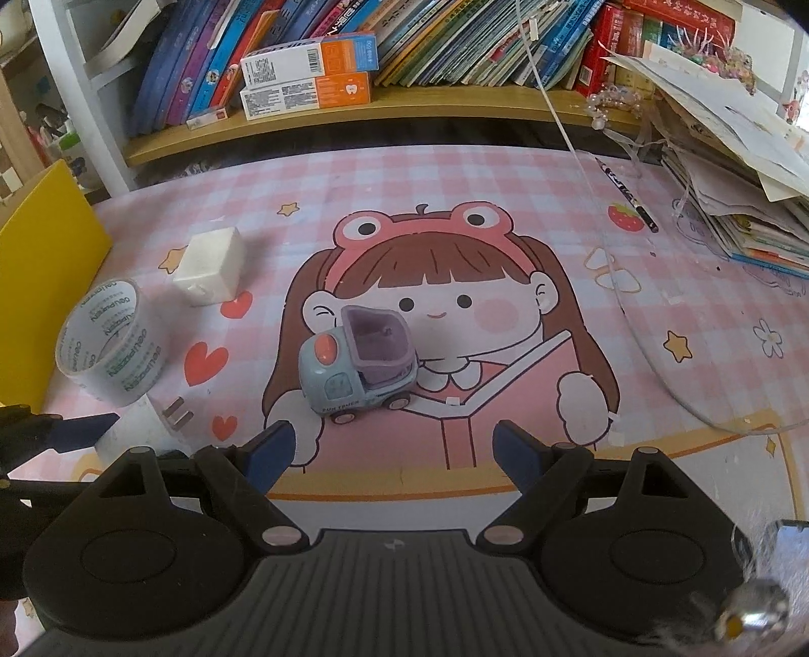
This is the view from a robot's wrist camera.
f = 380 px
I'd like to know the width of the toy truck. Approximately 56 mm.
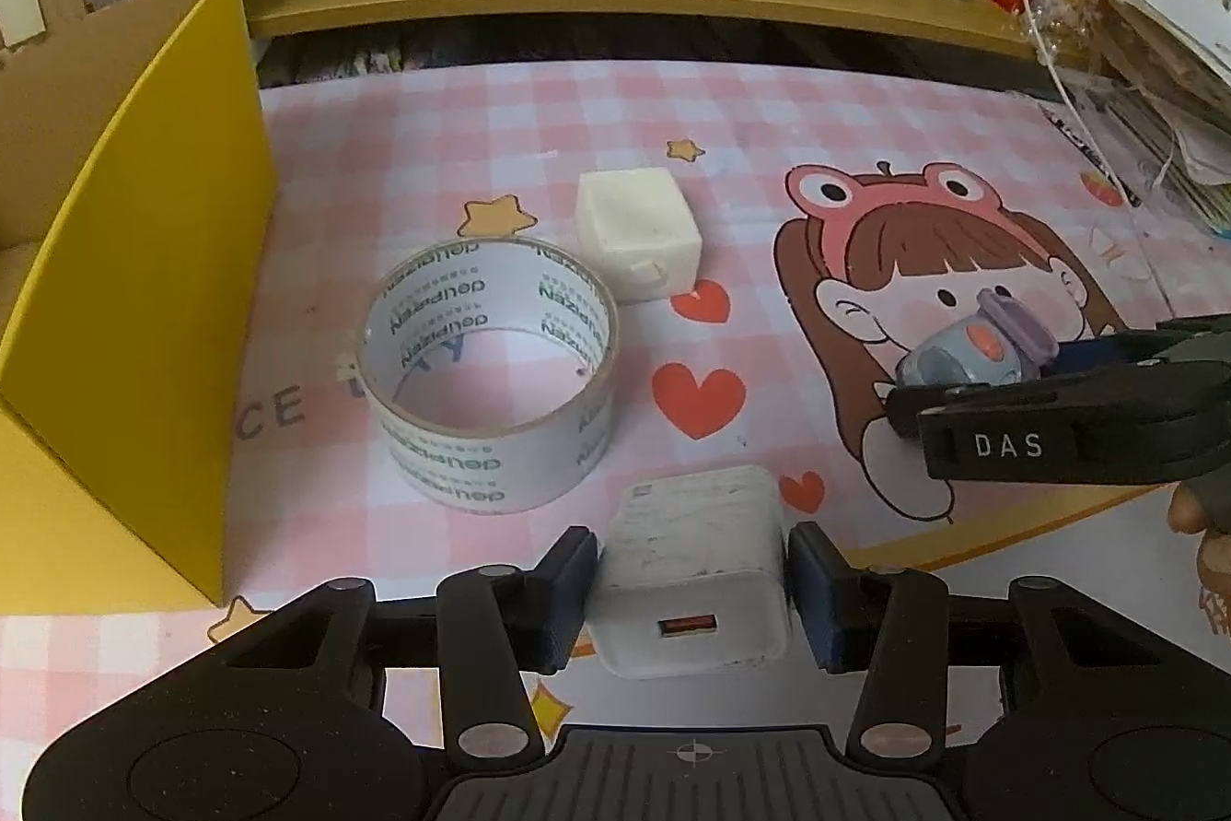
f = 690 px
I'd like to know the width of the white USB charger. Approximately 35 mm.
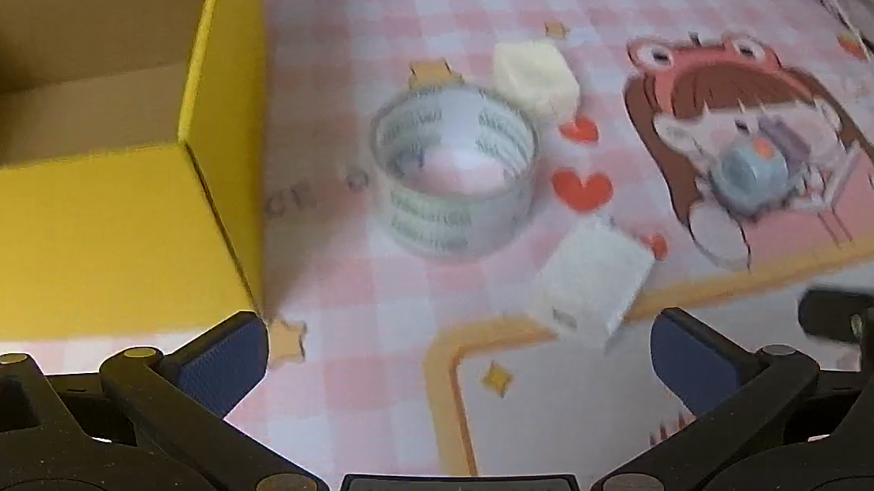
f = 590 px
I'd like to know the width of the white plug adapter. Approximately 43 mm.
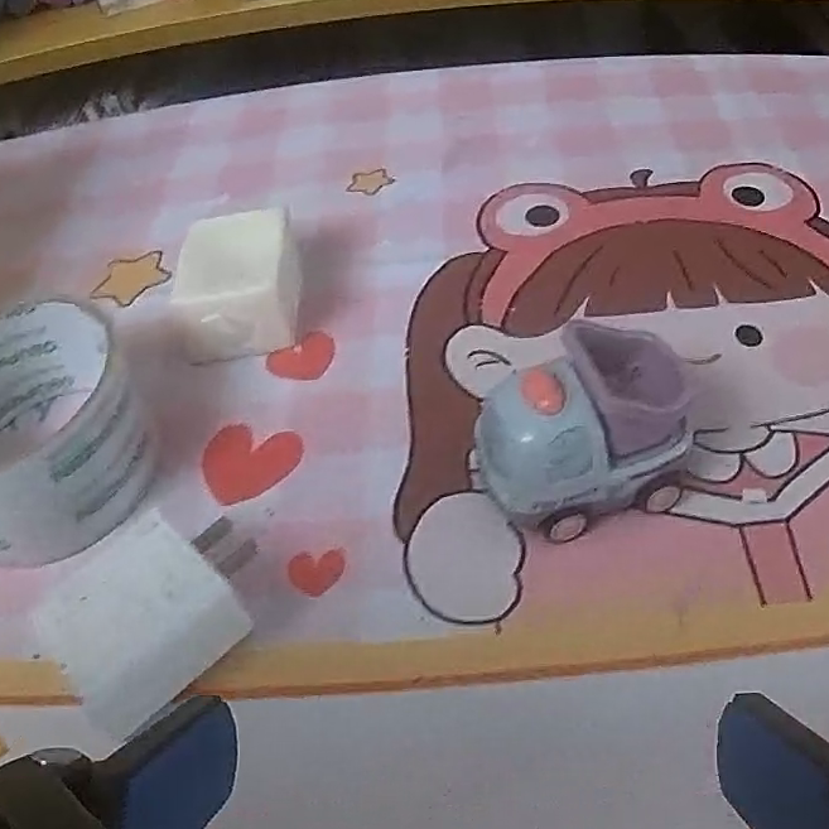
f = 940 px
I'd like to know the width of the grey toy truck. Approximately 47 mm.
